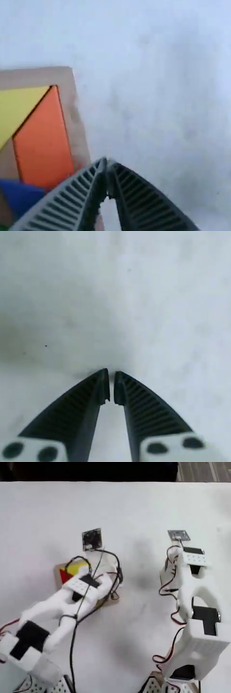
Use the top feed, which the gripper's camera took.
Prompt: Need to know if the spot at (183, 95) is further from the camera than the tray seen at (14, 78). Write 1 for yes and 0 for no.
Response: 1

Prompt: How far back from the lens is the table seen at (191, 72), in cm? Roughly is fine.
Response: 18 centimeters.

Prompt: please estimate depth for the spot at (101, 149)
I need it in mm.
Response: 147 millimeters.

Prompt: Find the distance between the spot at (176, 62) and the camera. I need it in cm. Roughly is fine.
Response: 18 centimeters.

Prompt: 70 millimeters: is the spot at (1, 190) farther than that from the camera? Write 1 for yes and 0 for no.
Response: 1

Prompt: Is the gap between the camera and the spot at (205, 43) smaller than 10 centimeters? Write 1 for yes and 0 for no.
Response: 0

